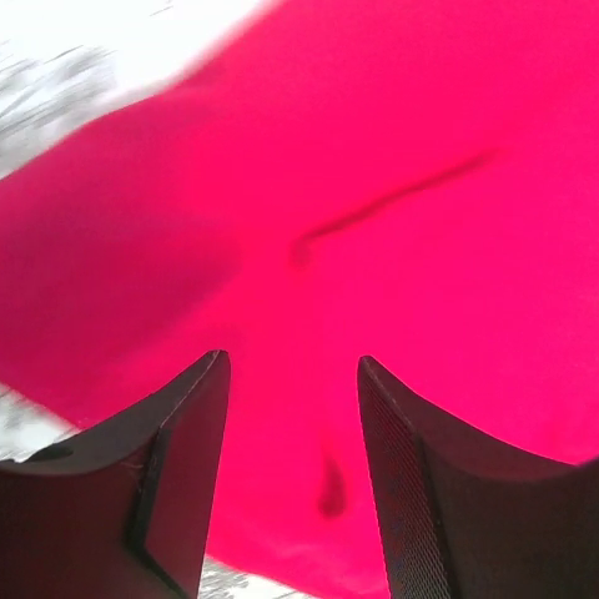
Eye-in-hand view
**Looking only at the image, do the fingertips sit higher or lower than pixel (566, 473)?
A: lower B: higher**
B: higher

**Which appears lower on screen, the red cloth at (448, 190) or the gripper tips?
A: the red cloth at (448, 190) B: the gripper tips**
B: the gripper tips

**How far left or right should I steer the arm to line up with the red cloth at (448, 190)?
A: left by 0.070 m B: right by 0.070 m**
B: right by 0.070 m

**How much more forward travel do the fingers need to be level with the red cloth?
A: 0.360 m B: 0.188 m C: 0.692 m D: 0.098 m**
D: 0.098 m

